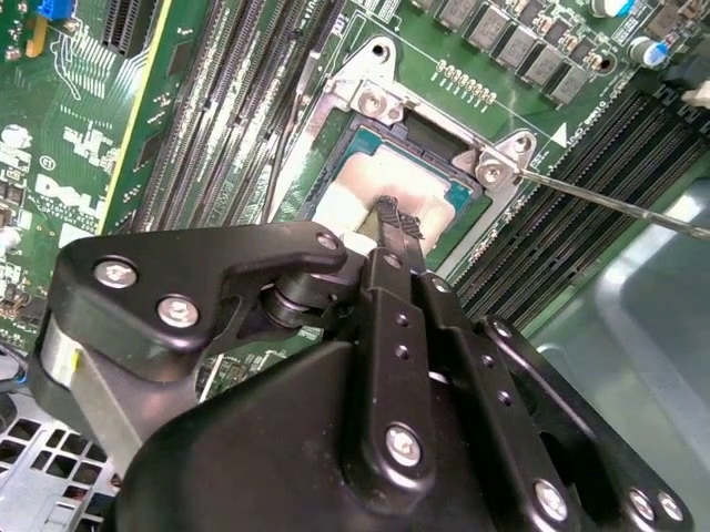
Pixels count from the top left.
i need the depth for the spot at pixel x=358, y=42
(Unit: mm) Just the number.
130
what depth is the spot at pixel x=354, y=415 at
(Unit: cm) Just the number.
6.7
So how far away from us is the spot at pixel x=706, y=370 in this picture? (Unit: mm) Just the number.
128
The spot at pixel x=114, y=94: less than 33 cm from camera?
yes
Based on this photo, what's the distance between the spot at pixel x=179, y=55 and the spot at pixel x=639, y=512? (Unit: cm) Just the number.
14.5
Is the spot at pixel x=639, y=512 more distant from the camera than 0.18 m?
no
